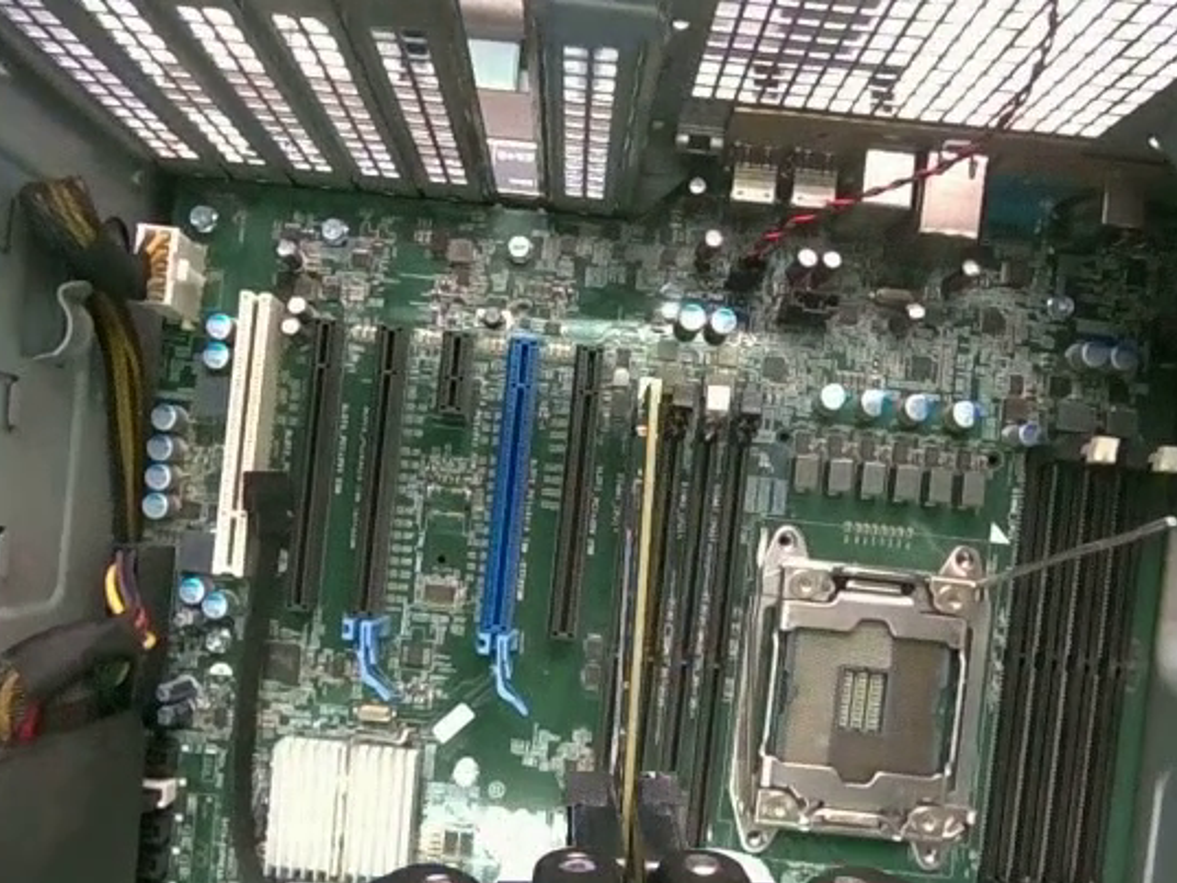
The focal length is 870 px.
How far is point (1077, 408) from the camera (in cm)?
26.8
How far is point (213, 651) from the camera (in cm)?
27.4
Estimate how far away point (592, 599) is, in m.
0.27
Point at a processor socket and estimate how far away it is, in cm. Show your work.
Position in the image: (862, 673)
Edges: (848, 834), (875, 568)
Size in the image = √((875 − 848)² + (834 − 568)²) = 267 px
Actual size ≈ 8.4 cm
Distance = focal length × actual size ÷ size in the image = 870 × 8.4 ÷ 267 = 27.4 cm
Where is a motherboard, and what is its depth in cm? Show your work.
Position in the image: (663, 494)
Edges: (180, 564), (1156, 561)
Size in the image = √((1156 − 180)² + (564 − 561)²) = 976 px
Actual size ≈ 30.8 cm
Distance = focal length × actual size ÷ size in the image = 870 × 30.8 ÷ 976 = 27.5 cm
